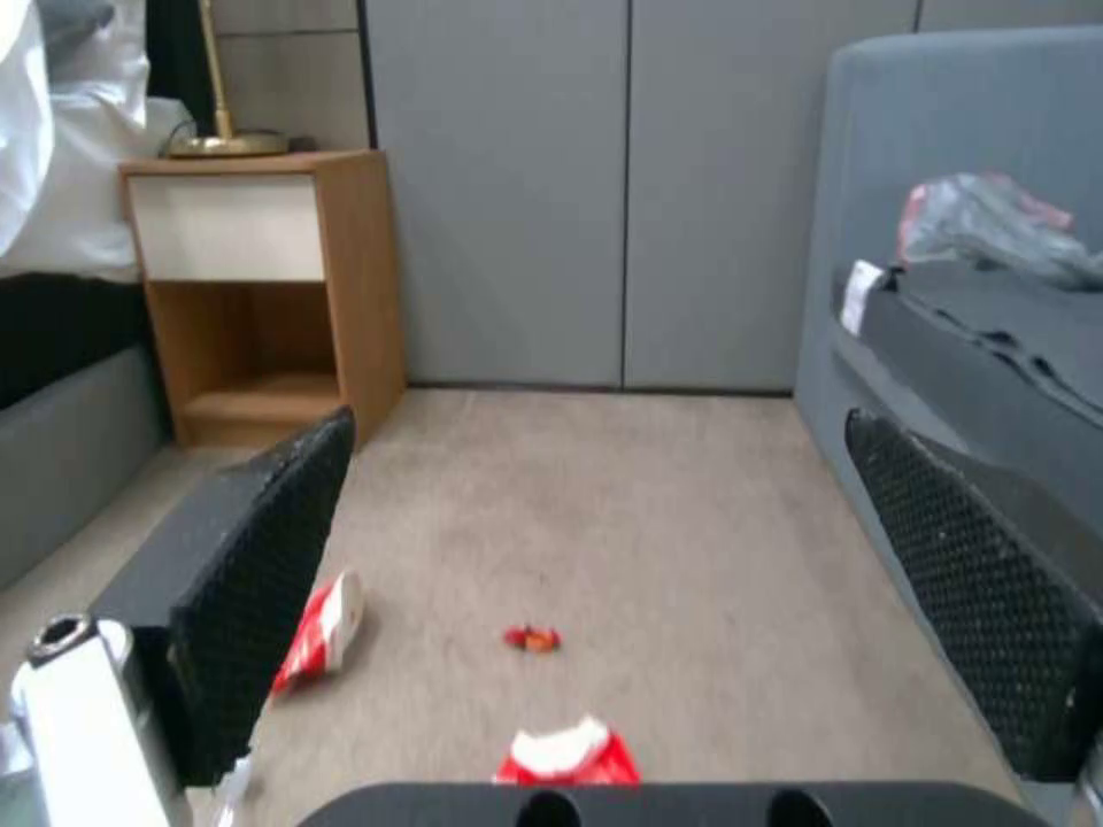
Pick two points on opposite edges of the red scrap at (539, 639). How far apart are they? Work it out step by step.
Real size ~ 7.8 cm
Edge pixels: (503, 634), (561, 643)
Size in pixels = sqrt((561 - 503)**2 + (643 - 634)**2) = 59 px
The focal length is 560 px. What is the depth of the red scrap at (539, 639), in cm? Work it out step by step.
Depth = focal length * real size / size in pixels = 560 * 7.8 / 59 = 74.0 cm
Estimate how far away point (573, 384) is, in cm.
143.5
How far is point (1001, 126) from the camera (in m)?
0.971
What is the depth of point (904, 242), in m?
0.857
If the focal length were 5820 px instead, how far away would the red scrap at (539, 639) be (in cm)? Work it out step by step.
Depth = focal length * real size / size in pixels = 5820 * 7.8 / 59 = 769.4 cm
